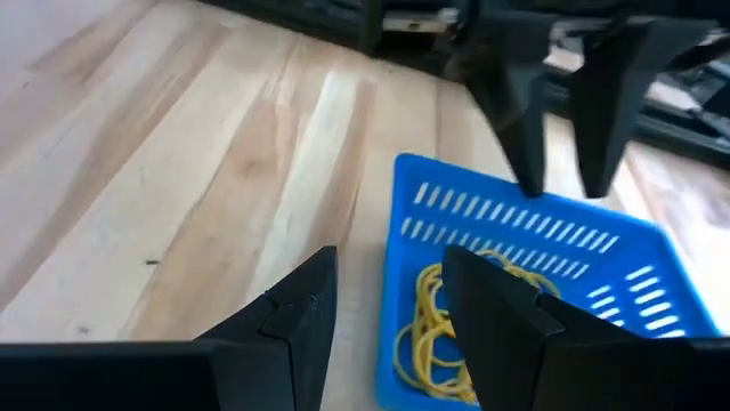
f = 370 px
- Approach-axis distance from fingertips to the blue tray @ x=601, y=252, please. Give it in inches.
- The blue tray @ x=601, y=252 is 3.7 inches ahead.
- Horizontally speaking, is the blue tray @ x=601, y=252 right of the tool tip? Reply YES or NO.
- YES
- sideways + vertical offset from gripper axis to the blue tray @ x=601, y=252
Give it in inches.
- The gripper should go 5.0 inches to the right and 1.8 inches down.
